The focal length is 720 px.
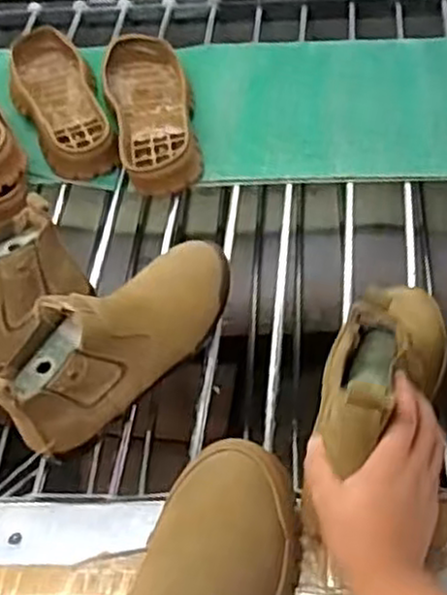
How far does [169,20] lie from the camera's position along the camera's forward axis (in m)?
1.192

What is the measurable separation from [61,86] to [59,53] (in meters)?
0.060

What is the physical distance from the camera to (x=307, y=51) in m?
1.054

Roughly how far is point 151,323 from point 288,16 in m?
0.692

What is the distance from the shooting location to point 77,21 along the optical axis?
1233 millimetres

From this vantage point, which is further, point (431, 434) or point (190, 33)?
point (190, 33)

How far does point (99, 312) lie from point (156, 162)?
1.115ft

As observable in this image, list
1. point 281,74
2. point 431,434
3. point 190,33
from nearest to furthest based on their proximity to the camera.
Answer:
point 431,434, point 281,74, point 190,33

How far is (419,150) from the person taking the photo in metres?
0.868

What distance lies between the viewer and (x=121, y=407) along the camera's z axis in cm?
70.3

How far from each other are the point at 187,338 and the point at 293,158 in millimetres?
314

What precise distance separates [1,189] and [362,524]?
1.980ft

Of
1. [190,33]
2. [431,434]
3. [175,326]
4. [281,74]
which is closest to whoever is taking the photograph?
[431,434]

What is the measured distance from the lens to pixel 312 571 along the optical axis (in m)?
0.564

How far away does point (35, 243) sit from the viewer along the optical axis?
731mm

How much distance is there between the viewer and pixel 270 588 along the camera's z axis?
0.519 metres

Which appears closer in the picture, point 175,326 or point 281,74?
point 175,326

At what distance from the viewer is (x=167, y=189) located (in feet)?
3.020

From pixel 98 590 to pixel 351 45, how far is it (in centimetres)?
81.0

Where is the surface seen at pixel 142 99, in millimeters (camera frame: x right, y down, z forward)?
(-108, -272, 1025)

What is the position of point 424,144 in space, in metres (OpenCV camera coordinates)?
(0.249, -0.190, 0.876)

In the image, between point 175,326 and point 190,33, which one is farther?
point 190,33

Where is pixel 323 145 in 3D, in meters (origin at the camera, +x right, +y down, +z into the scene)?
(0.130, -0.195, 0.925)
